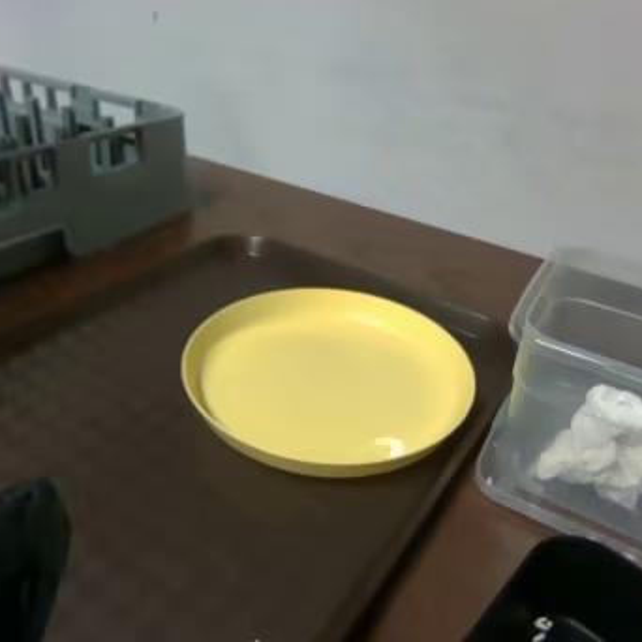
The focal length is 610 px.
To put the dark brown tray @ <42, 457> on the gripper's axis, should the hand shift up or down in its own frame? down
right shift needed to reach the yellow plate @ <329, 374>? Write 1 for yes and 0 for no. 0
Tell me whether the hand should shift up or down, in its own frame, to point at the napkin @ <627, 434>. down
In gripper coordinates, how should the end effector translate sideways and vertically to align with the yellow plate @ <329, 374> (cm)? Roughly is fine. 2 cm to the left; 14 cm down
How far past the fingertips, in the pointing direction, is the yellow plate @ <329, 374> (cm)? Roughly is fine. 28 cm
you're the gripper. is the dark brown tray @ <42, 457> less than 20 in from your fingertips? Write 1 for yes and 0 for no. 1
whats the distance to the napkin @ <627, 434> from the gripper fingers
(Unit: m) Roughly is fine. 0.23 m
